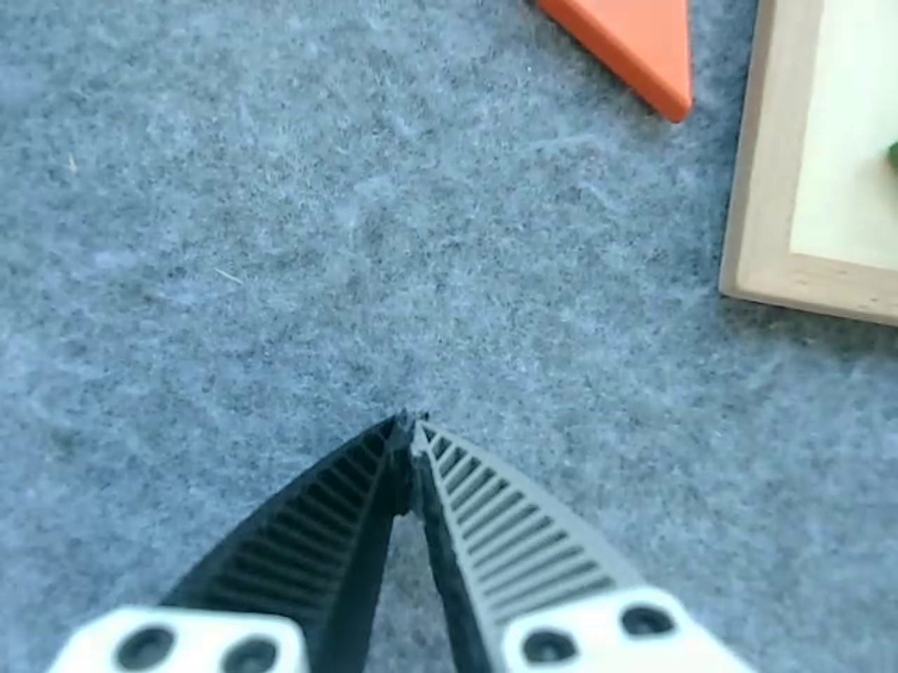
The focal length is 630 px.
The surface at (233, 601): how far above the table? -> 50 mm
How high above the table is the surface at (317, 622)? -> 51 mm
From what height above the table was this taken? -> 131 mm
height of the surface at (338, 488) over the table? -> 27 mm
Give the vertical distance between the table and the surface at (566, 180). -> 0 mm
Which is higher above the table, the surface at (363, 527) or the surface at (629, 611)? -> the surface at (629, 611)
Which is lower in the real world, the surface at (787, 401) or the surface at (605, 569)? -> the surface at (787, 401)
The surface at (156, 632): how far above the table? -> 58 mm
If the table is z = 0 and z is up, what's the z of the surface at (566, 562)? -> 45 mm
